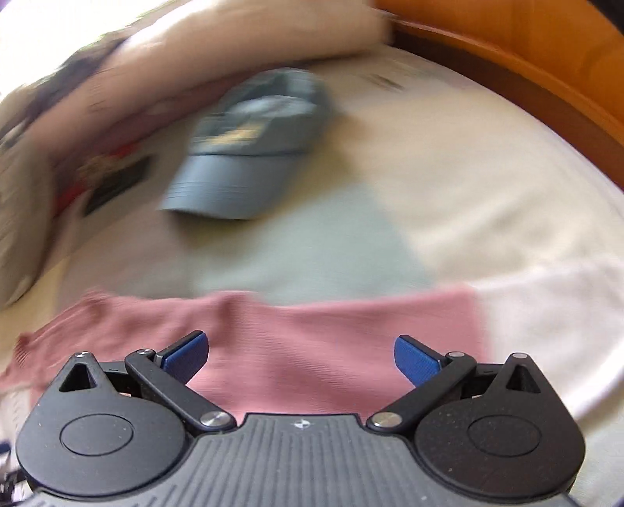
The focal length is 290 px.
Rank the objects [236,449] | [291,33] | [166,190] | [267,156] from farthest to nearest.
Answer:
[291,33] → [166,190] → [267,156] → [236,449]

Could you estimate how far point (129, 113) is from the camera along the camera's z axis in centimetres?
41.1

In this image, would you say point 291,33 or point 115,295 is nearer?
point 115,295

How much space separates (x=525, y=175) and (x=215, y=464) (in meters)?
0.319

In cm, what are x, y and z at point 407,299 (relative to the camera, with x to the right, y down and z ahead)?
(7.0, 2.2, 18.4)

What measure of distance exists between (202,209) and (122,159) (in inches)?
14.62

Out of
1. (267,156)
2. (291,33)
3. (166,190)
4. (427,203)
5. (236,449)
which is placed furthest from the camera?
(291,33)

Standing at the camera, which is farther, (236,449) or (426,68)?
(426,68)

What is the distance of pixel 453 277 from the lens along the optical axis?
184 mm

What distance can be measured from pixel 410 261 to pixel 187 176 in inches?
9.29

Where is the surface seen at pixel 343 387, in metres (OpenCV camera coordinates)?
(0.024, 0.070, 0.157)

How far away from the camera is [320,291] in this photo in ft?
0.673

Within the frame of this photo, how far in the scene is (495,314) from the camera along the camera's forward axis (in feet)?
0.519

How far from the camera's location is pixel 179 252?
26.2 cm

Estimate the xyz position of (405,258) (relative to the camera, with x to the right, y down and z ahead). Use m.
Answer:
(0.075, -0.006, 0.203)

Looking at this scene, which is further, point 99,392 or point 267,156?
point 267,156

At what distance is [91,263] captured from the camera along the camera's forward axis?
0.980ft

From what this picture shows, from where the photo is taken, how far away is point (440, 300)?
0.579ft

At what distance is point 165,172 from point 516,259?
423 millimetres

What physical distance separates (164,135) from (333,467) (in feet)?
1.856

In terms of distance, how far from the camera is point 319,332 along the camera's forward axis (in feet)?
0.591

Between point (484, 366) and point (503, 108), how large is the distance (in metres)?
0.391

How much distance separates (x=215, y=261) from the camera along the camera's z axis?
246 mm
